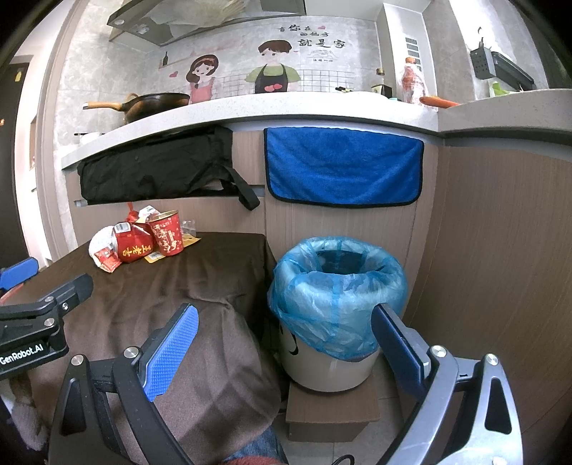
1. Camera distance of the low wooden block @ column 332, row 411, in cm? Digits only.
35.8
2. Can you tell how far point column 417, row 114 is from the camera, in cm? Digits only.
35.6
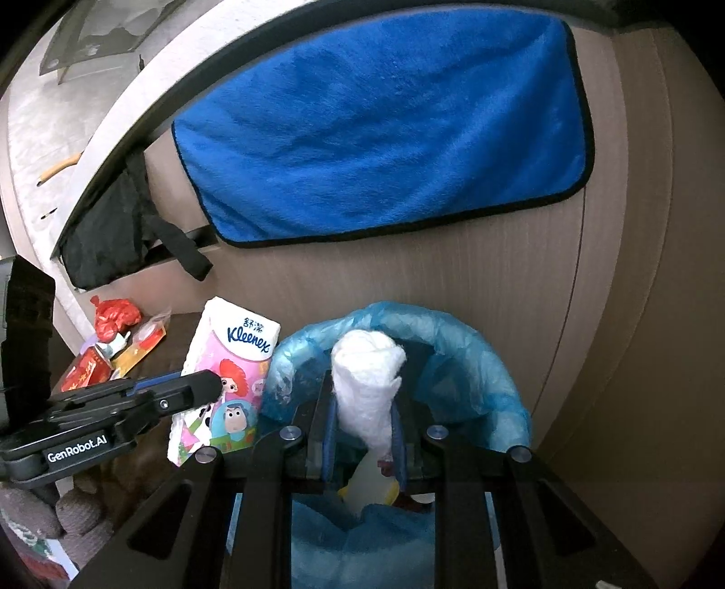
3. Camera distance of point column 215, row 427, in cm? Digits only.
14.6
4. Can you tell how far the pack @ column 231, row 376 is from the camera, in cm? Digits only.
15.9
